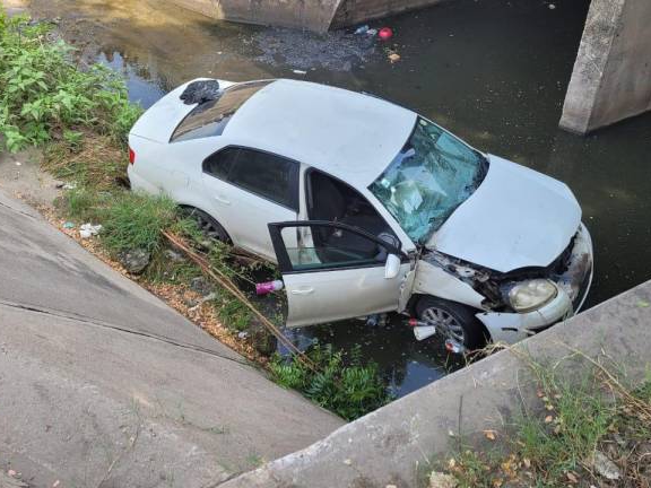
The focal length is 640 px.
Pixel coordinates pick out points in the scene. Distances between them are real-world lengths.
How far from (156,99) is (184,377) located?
19.8 feet

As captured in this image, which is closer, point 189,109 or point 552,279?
point 552,279

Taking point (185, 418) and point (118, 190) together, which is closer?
point (185, 418)

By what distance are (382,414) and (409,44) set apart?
28.1 feet

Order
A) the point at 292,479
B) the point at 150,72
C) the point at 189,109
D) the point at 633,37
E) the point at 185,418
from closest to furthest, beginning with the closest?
the point at 292,479 → the point at 185,418 → the point at 189,109 → the point at 633,37 → the point at 150,72

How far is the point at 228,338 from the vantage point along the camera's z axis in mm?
5441

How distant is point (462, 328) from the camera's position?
511cm

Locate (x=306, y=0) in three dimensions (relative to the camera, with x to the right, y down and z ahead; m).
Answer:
(-0.30, -4.01, 10.52)

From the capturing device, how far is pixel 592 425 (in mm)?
2951

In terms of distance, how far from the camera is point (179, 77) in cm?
954

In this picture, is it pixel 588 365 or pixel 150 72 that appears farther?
pixel 150 72

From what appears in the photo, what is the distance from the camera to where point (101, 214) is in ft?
20.2

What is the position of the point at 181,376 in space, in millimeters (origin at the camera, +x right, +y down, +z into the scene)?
(-870, 803, 3887)

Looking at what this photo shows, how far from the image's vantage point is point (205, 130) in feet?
18.9

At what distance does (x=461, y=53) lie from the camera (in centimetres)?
1032

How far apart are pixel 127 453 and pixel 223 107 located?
3.68 metres

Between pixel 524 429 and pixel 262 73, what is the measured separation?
774cm

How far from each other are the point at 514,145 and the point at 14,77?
602 cm

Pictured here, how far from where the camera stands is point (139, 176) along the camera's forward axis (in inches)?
243

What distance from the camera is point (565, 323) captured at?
355 centimetres

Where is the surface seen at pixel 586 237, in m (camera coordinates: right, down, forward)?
(2.23, -0.05, 5.39)

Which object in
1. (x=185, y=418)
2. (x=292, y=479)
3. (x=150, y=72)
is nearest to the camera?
(x=292, y=479)

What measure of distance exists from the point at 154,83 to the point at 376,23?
412 cm
